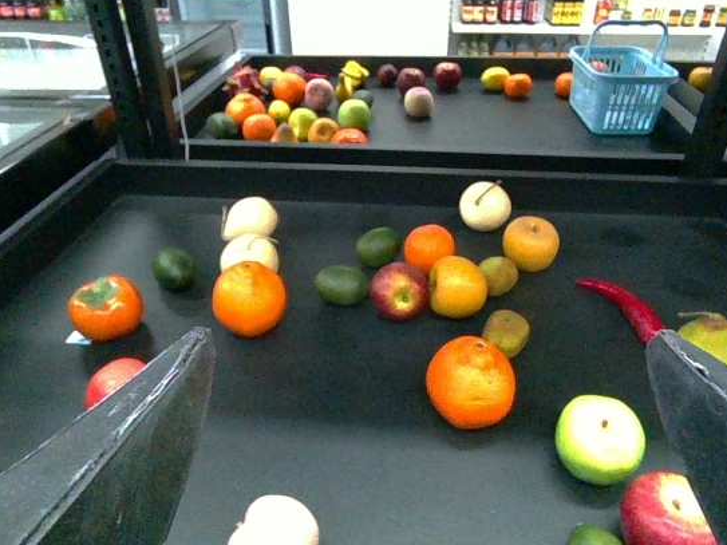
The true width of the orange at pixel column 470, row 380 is 10.0 cm.
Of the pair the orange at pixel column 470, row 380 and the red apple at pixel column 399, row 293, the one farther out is the red apple.
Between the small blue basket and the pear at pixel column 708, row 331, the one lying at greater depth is the small blue basket.
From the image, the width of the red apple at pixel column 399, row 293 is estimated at 7.9 cm.
